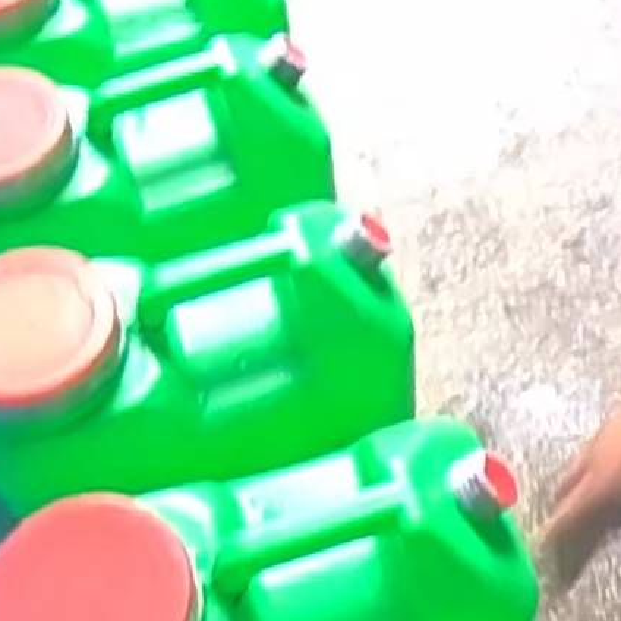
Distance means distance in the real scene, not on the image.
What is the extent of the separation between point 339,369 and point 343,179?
0.64 metres

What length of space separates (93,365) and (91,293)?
2.18 inches

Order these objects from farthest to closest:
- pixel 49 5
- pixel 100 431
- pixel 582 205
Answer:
pixel 582 205
pixel 49 5
pixel 100 431

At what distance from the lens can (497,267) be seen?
1.24 m

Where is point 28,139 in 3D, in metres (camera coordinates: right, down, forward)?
(-0.221, -0.134, 0.851)

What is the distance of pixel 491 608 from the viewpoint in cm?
63.3

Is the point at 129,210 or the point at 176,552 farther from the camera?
the point at 129,210

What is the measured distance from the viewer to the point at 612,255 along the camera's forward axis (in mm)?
1219

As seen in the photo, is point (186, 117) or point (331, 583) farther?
point (186, 117)

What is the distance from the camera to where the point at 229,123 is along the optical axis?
87.2 centimetres

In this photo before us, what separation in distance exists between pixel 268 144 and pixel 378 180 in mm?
509

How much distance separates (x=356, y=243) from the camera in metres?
0.75

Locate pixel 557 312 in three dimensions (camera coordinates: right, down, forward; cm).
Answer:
(27.8, 0.3, 119.5)

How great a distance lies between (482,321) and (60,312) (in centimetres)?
58.8

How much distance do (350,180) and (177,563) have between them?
2.683 feet

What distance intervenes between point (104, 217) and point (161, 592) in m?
0.35

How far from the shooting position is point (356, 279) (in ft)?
2.46

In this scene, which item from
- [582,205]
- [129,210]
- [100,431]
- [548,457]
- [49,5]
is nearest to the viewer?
[100,431]

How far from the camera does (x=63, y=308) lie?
73.7cm

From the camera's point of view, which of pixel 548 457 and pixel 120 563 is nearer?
pixel 120 563

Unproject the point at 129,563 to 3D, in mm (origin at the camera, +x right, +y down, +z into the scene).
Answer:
(-102, 143, 620)

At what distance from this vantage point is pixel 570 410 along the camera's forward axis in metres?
1.11

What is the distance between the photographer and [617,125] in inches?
52.21
